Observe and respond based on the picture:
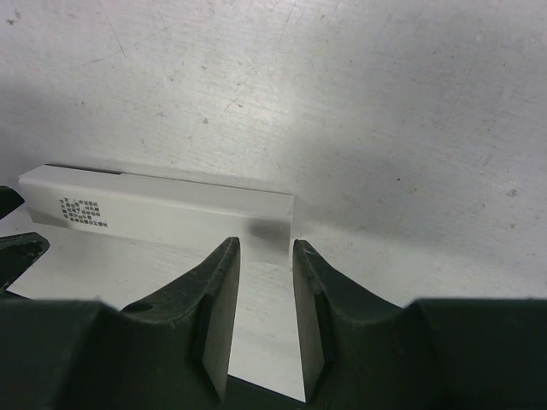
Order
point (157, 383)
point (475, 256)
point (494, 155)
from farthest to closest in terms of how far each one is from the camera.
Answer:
point (475, 256)
point (494, 155)
point (157, 383)

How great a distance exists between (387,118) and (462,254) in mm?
82

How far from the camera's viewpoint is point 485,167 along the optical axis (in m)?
0.15

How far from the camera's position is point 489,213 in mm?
157

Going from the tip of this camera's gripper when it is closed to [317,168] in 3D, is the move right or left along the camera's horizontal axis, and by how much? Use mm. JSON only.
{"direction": "right", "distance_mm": 25}

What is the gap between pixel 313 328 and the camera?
0.258ft

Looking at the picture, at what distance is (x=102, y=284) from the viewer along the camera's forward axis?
246 mm

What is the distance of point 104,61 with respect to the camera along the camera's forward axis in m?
0.16

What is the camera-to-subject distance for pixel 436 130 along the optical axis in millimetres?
145

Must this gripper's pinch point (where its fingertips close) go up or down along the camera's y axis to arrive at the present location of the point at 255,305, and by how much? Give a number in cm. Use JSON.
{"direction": "down", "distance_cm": 4.8}

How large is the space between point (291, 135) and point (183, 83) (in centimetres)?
5.8

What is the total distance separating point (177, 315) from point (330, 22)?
126 mm

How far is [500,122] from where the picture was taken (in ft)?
0.45

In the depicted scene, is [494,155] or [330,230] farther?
[330,230]

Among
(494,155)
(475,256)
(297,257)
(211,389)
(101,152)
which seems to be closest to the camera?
(211,389)

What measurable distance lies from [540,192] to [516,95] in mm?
47

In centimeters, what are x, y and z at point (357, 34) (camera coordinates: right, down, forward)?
(3.5, -6.8, 13.5)

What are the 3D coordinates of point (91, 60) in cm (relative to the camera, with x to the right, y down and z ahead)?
(-9.0, -7.1, 16.6)

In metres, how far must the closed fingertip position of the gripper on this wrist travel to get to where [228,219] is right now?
0.02

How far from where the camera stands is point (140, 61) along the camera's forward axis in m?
0.16

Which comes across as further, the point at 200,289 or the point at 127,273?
the point at 127,273

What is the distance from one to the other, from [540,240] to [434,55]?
0.10m

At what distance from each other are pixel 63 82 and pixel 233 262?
0.14 metres

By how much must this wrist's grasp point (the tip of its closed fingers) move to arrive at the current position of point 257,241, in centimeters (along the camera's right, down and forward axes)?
(-0.4, -0.1, 1.4)

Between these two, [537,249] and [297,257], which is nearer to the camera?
[297,257]

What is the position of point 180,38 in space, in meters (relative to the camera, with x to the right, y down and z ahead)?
(-0.041, -0.075, 0.151)

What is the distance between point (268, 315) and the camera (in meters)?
0.22
